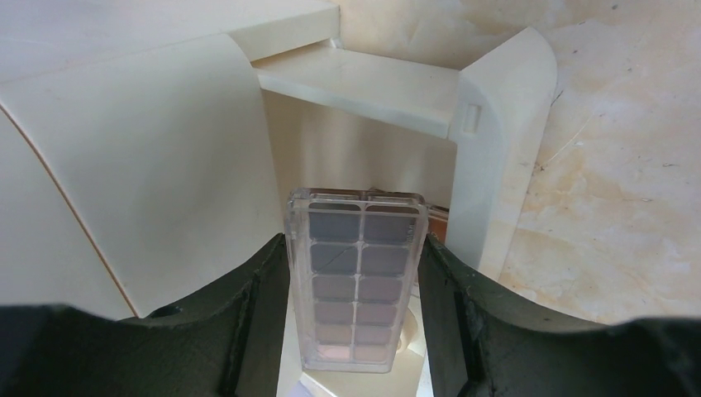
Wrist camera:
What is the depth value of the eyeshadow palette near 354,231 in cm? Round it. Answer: 14 centimetres
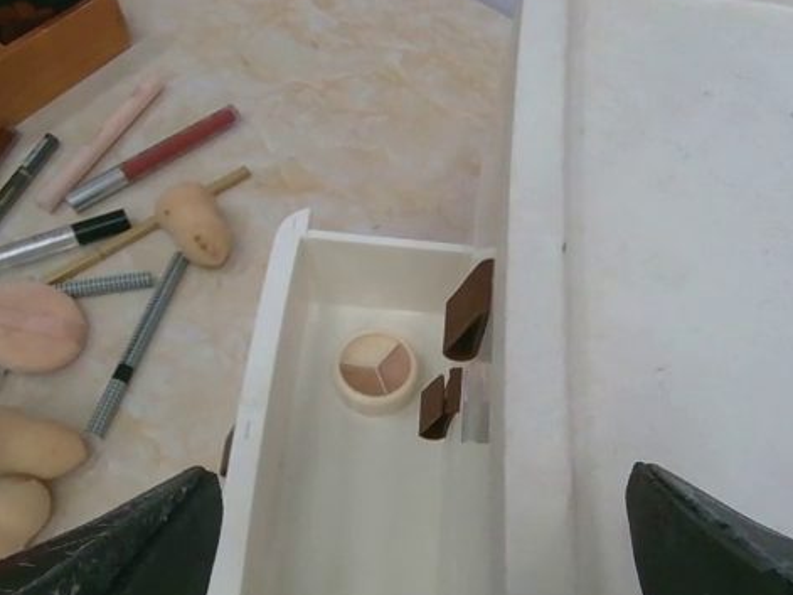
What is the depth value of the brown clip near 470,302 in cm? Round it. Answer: 24 centimetres
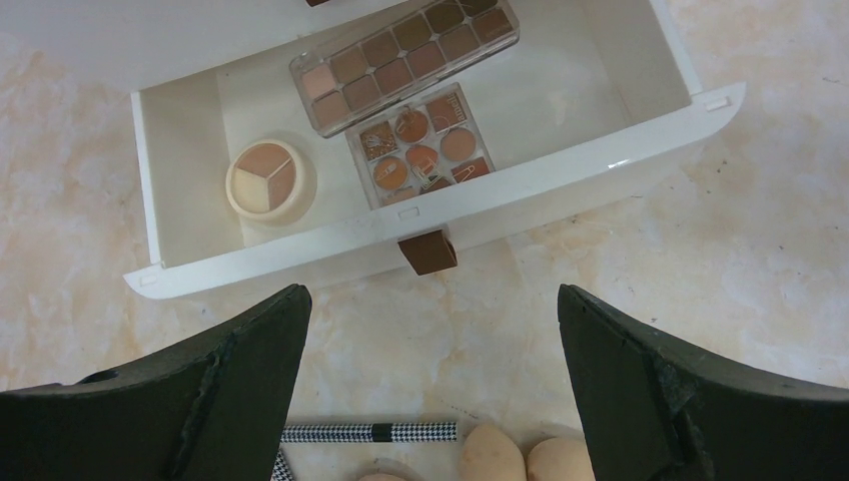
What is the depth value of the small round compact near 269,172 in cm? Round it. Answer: 25 centimetres
